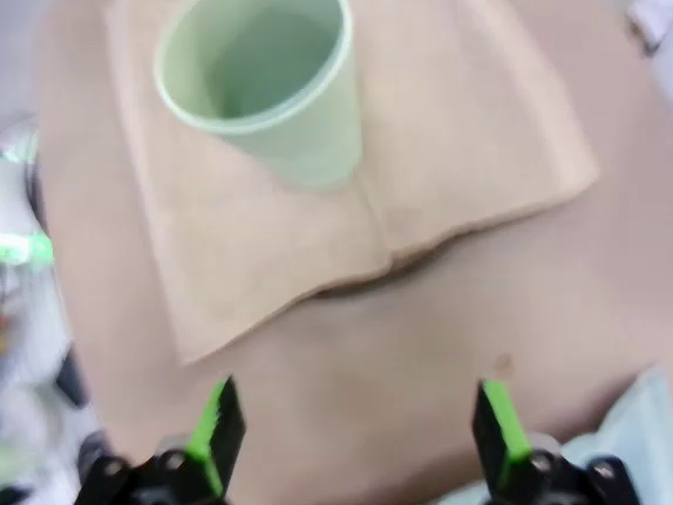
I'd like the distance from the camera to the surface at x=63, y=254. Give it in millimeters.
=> 356 mm
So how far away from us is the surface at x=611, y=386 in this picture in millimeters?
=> 267 mm
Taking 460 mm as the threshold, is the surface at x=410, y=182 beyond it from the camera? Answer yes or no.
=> No
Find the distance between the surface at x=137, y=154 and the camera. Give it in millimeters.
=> 346 mm
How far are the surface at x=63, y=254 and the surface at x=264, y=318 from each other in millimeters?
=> 226 mm
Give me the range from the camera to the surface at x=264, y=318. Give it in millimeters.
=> 300 mm
